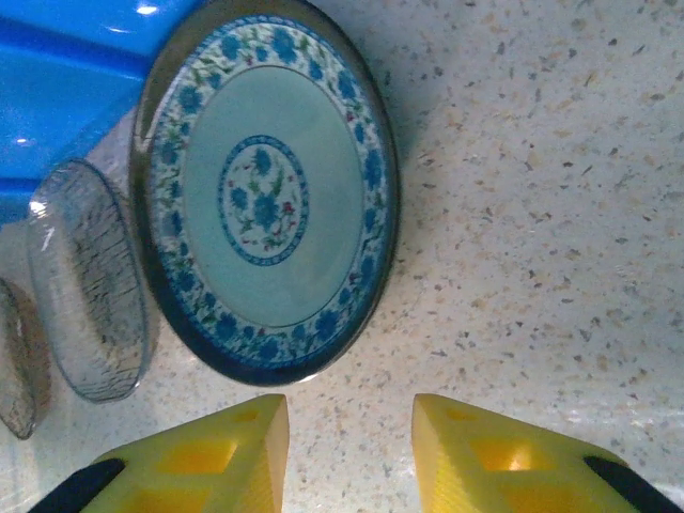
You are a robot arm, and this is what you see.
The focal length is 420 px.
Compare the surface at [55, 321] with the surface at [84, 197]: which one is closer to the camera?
surface at [84, 197]
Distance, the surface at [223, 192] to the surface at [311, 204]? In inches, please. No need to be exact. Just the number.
2
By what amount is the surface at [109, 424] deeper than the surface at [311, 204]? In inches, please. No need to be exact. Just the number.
5
